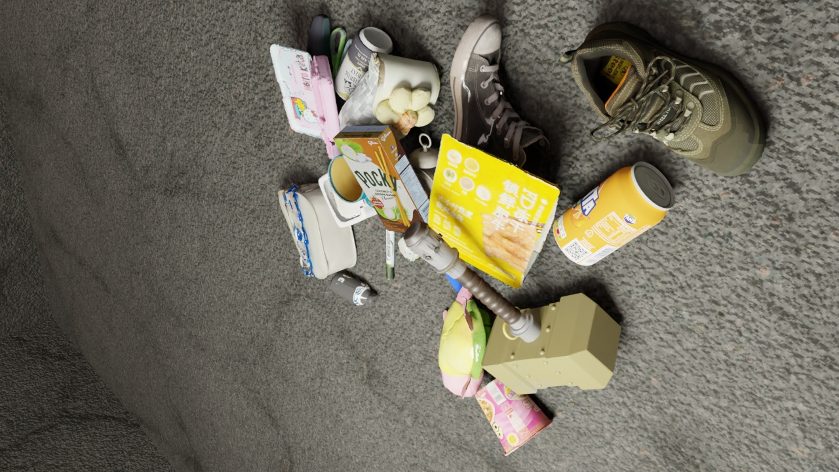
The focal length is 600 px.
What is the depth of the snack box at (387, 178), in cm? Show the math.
Edge pixels: (345, 127), (405, 231)
Actual size ≈ 18.3 cm
Size in the image = sqrt((405 - 345)^2 + (231 - 127)^2) = 120 px
Distance from the camera = focal length * actual size / size in the image = 600 * 18.3 / 120 = 91.5 cm
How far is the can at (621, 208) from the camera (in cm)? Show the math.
Edge pixels: (560, 248), (666, 178)
Actual size ≈ 16.2 cm
Size in the image = sqrt((666 - 560)^2 + (248 - 178)^2) = 127 px
Distance from the camera = focal length * actual size / size in the image = 600 * 16.2 / 127 = 76.5 cm
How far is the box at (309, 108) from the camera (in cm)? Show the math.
Edge pixels: (303, 51), (329, 158)
Actual size ≈ 18.9 cm
Size in the image = sqrt((329 - 303)^2 + (158 - 51)^2) = 110 px
Distance from the camera = focal length * actual size / size in the image = 600 * 18.9 / 110 = 103.1 cm
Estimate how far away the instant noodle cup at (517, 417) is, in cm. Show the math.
Edge pixels: (487, 383), (529, 439)
Actual size ≈ 11.8 cm
Size in the image = sqrt((529 - 487)^2 + (439 - 383)^2) = 70 px
Distance from the camera = focal length * actual size / size in the image = 600 * 11.8 / 70 = 101.1 cm
